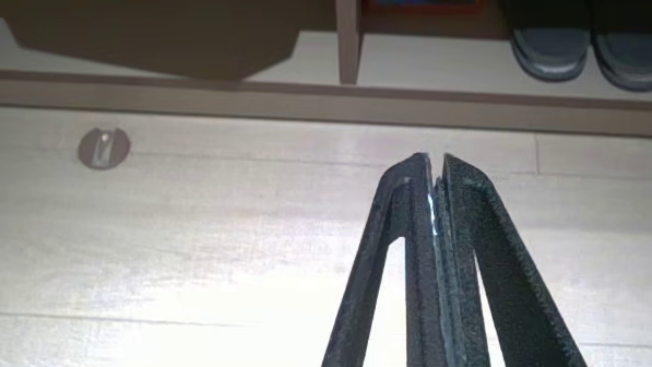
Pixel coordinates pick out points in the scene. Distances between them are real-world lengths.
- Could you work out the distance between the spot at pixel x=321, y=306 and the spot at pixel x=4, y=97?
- 44.2 cm
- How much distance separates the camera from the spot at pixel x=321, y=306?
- 73.7 cm
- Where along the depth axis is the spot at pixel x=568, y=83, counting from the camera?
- 76.5 cm
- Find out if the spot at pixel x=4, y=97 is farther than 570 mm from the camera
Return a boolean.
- true
